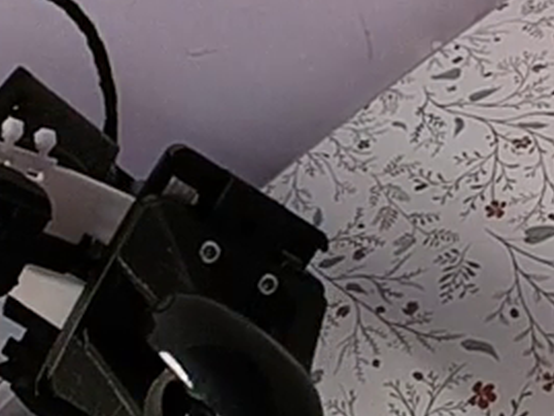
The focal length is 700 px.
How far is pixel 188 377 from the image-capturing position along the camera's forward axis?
0.13 m

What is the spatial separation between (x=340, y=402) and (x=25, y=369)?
0.22m

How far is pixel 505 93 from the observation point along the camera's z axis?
621mm

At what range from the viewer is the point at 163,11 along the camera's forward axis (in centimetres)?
67.3

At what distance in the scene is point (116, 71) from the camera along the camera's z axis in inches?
26.64

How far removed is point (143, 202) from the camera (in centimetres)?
20.8

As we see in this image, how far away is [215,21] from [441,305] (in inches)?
14.99

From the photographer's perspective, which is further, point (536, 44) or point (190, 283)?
point (536, 44)

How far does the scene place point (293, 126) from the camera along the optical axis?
2.574ft

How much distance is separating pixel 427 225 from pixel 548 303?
0.446ft

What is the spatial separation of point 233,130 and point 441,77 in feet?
0.74

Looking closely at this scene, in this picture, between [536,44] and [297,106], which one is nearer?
[536,44]

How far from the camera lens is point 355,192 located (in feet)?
2.06

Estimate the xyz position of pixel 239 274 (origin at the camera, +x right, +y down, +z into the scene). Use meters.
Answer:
(-0.011, 0.020, 0.210)

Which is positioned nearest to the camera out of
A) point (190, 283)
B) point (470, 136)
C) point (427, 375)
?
point (190, 283)

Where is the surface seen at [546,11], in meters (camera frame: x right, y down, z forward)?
(0.278, -0.214, 0.687)

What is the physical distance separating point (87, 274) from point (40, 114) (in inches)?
3.38

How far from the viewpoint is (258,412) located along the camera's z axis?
118mm

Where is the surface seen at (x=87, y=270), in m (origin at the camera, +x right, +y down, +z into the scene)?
(-0.063, 0.020, 0.227)

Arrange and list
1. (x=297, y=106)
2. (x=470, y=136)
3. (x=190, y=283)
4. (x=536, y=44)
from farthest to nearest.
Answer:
(x=297, y=106) > (x=536, y=44) > (x=470, y=136) > (x=190, y=283)

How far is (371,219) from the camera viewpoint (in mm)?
592

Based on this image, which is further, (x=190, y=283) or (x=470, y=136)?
(x=470, y=136)

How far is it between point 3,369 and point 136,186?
25.6cm
